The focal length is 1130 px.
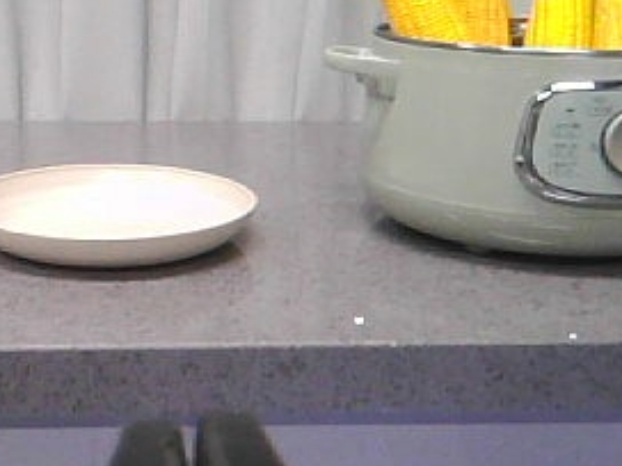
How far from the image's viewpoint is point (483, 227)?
0.708m

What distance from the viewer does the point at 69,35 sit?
44.44 inches

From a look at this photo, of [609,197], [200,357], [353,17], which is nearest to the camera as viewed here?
[200,357]

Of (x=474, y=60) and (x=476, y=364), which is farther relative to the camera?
(x=474, y=60)

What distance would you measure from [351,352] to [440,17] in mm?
286

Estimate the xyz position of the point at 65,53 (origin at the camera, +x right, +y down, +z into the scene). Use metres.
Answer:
(-0.251, -0.185, 1.137)

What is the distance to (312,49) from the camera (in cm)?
116.6

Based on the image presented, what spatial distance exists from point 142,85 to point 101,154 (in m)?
0.191

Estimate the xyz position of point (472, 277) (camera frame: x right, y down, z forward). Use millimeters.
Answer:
(97, 27, 698)

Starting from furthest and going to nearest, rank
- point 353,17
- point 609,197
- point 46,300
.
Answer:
point 353,17, point 609,197, point 46,300

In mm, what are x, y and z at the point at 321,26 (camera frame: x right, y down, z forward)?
(11, -212, 1155)

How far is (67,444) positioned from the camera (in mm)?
581

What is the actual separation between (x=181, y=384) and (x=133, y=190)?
0.875ft

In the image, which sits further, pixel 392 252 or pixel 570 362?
pixel 392 252

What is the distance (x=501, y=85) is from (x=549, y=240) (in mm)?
99

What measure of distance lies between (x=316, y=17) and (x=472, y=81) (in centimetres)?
49.1

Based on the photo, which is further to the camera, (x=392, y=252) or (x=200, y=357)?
(x=392, y=252)

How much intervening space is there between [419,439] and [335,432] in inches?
1.81

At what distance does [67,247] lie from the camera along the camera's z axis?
0.654 metres

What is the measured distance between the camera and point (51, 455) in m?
0.581

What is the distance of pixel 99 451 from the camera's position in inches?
23.05

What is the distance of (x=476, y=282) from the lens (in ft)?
2.261

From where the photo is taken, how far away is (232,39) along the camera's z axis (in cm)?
116.9
